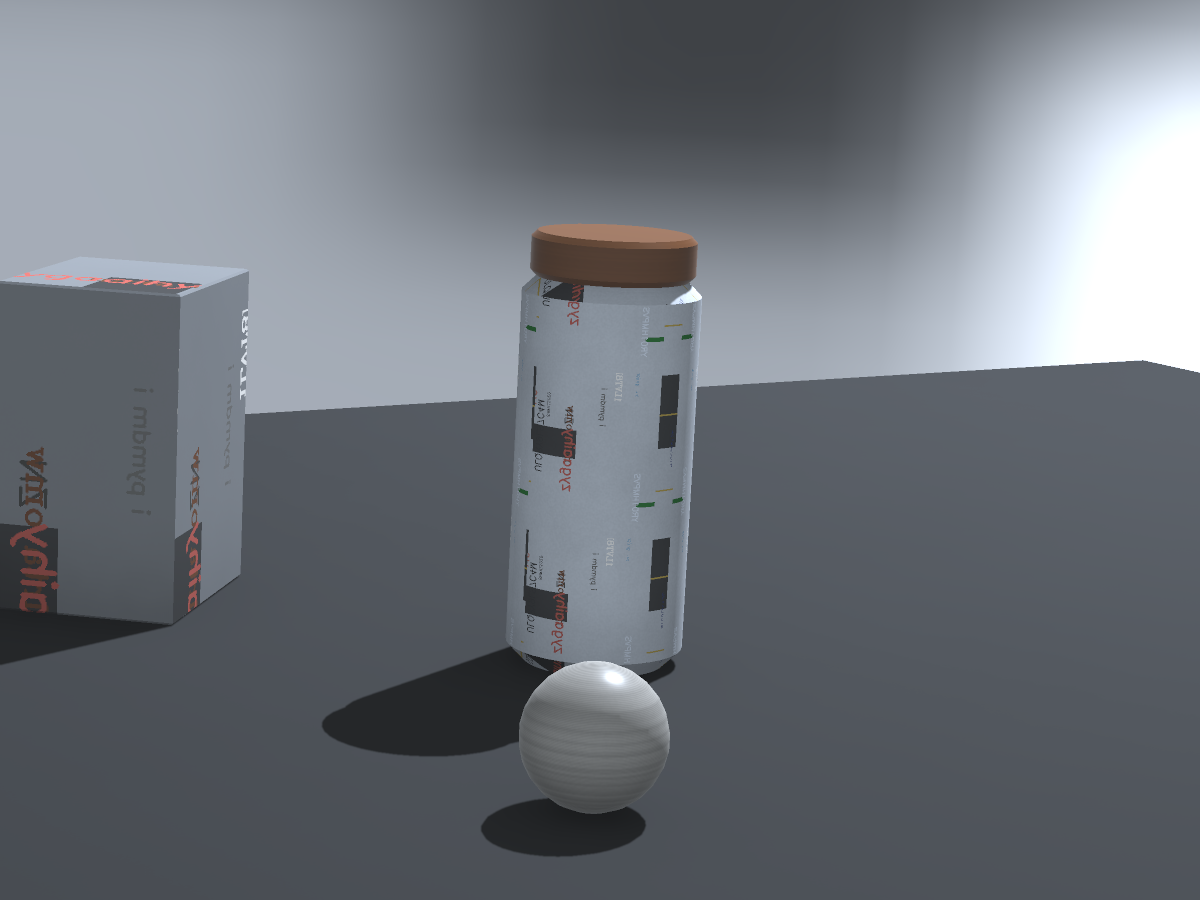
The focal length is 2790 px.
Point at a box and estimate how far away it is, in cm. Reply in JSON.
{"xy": [121, 437], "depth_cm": 96.2}
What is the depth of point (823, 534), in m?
1.174
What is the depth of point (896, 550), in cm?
115.1
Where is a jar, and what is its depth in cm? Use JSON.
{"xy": [603, 446], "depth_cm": 91.2}
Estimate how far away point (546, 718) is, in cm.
77.4
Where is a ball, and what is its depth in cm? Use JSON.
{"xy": [594, 737], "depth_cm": 76.8}
